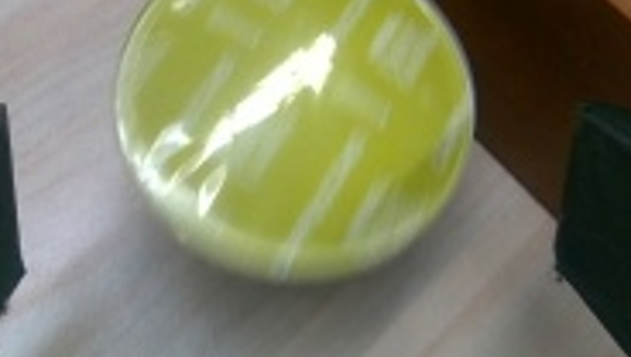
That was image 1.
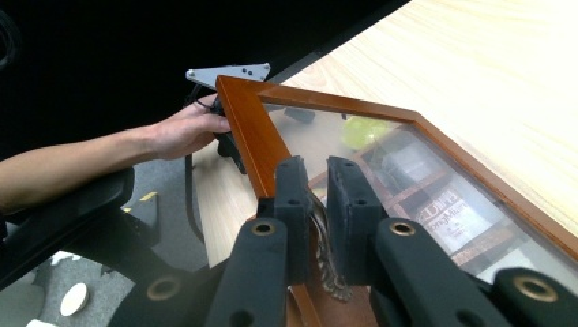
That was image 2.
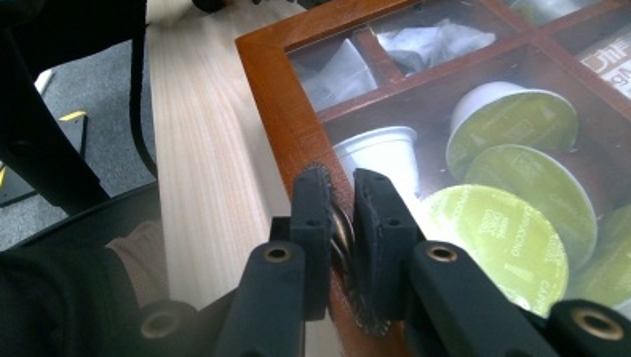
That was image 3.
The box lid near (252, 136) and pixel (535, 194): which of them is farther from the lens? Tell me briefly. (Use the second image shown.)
That's pixel (535, 194).
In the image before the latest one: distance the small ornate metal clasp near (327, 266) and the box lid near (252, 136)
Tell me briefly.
The distance is about 0.099 m.
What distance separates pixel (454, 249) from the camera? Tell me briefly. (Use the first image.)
The camera is 0.148 m from pixel (454, 249).
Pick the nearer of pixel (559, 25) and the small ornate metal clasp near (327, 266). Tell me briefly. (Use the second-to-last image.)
Closer: the small ornate metal clasp near (327, 266)
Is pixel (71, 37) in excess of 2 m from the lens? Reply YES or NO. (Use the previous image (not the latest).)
NO
